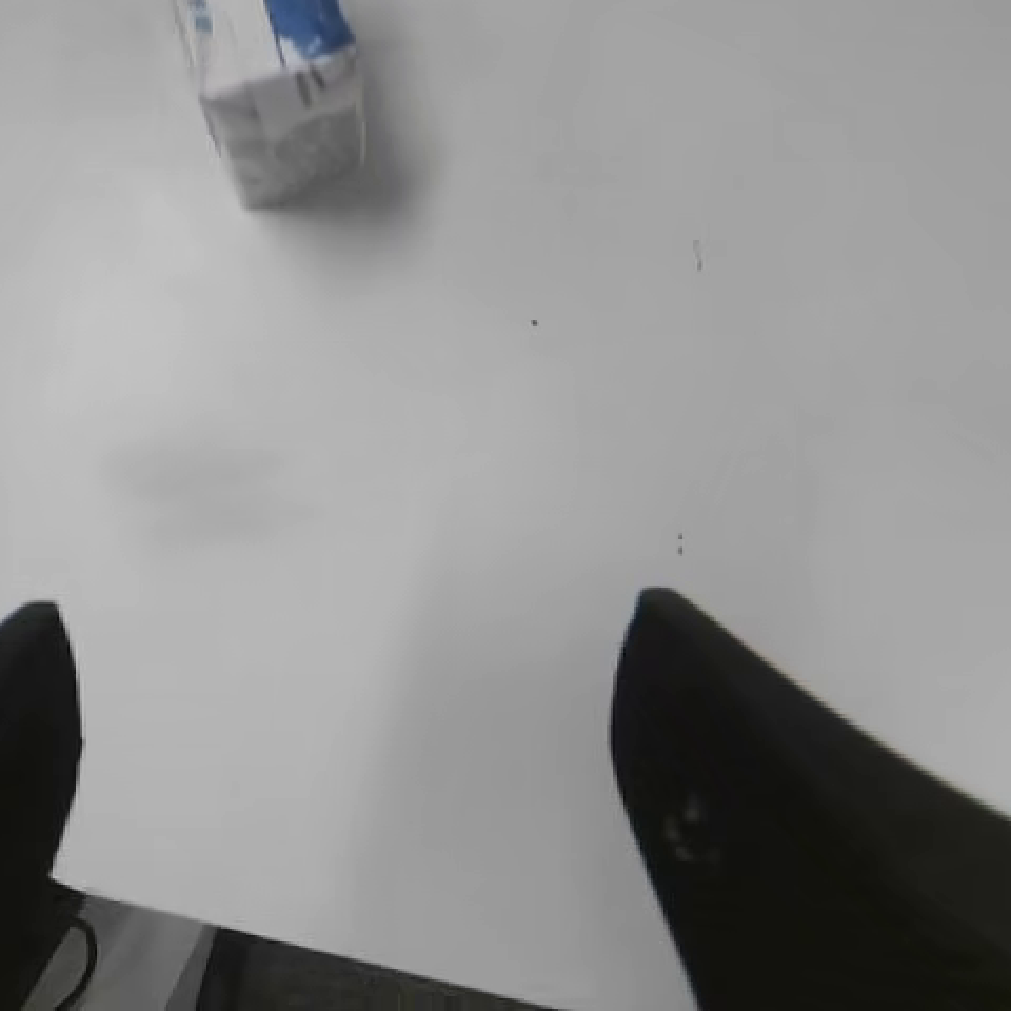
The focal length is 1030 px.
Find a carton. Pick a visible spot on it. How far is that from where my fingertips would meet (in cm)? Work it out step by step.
Where the fingertips would meet: pixel (350, 683), depth ≈ 12.1 cm
Carton: pixel (281, 85), depth ≈ 21.9 cm
Ahead = object depth - fingertip depth = 21.9 - 12.1 = 9.8 cm
Right of the fingertips ≈ -1.6 cm
Down from the fingertips ≈ -10.6 cm
Straight-line distance = sqrt(ahead^2 + right^2 + down^2) = sqrt(9.8^2 + (-1.6)^2 + (-10.6)^2) = 14.5 cm
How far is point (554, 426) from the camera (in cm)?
31.8
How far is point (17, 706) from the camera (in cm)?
10.2
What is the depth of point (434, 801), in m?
0.32
